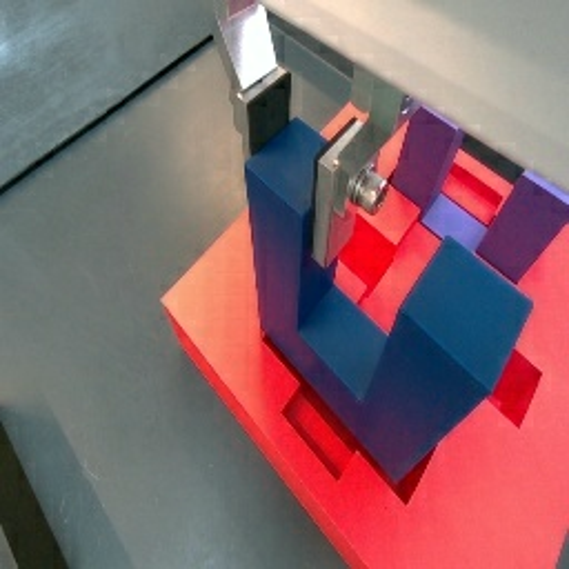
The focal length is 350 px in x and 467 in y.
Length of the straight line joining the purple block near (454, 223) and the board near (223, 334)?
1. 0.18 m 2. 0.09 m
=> 1
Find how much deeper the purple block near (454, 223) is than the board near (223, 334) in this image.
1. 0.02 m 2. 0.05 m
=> 2
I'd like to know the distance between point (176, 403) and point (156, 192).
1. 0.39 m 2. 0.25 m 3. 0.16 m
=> 3
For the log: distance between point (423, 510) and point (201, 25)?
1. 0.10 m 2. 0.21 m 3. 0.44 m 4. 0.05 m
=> 3
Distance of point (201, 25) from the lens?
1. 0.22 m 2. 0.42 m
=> 2
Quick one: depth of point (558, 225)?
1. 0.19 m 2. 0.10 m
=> 1
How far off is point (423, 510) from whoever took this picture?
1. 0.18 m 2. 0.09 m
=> 1
